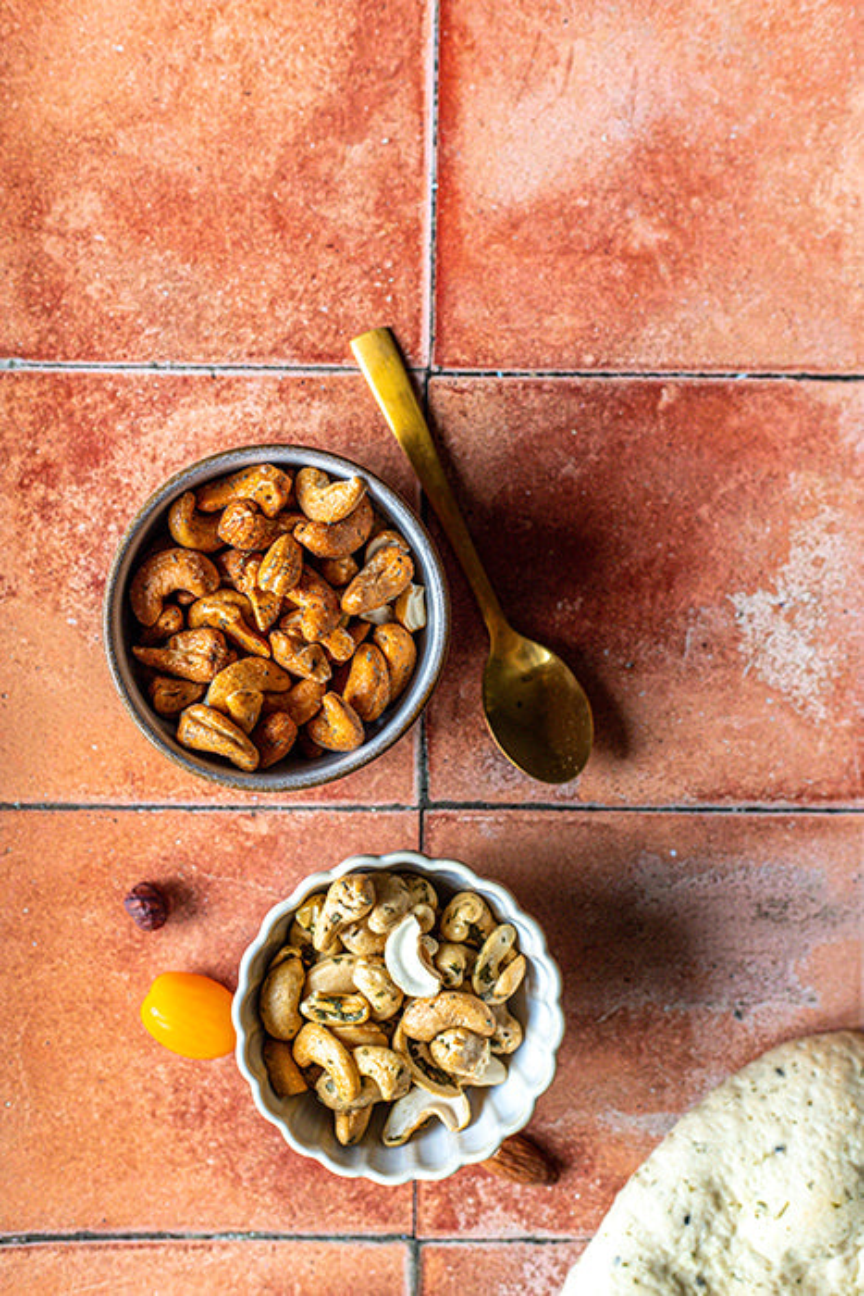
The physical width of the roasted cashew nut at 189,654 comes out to 1.4 centimetres.
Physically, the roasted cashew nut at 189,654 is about 2.4 centimetres in length.
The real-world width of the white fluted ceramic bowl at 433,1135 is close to 9.1 centimetres.
